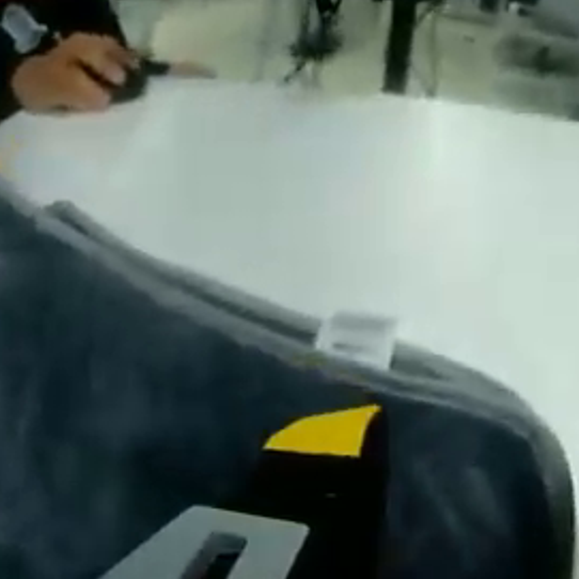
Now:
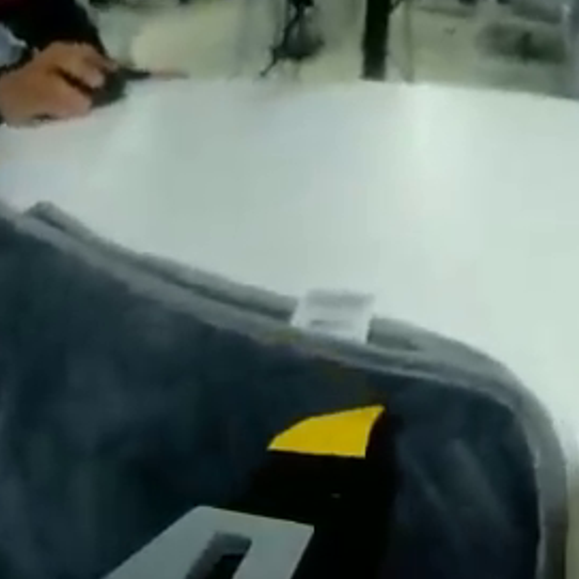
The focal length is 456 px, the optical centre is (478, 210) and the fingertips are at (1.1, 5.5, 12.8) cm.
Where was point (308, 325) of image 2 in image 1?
[332, 348]
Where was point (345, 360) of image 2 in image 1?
[367, 385]
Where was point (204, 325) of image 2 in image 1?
[229, 342]
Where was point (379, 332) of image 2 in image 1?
[401, 358]
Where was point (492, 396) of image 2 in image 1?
[512, 428]
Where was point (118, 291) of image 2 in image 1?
[142, 301]
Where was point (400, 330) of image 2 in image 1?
[422, 356]
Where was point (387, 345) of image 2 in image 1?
[410, 372]
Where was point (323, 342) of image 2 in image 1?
[348, 367]
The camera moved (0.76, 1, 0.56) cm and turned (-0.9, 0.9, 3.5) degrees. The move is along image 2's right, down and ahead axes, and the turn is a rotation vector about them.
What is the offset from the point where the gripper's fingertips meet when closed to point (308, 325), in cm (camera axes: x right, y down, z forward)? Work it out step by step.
Same point in image 1: (332, 348)
Lens distortion: too large to triangulate
Depth ≈ 15.0 cm
Right of the camera ≈ -6.0 cm
Down from the camera ≈ 4.1 cm
From the fingertips = (right, down, depth) − fingertips = (-6.0, 4.1, 15.0) − (1.1, 5.5, 12.8) = (-7.1, -1.4, 2.2) cm
Would the fingertips close on that exact spot? no
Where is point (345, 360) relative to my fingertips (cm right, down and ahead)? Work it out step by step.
Same point in image 1: (367, 385)
Lens distortion: too large to triangulate
Depth ≈ 13.4 cm
Right of the camera ≈ -4.2 cm
Down from the camera ≈ 4.7 cm
From the fingertips = (right, down, depth) − fingertips = (-4.2, 4.7, 13.4) − (1.1, 5.5, 12.8) = (-5.3, -0.8, 0.6) cm
Would the fingertips close on that exact spot? no
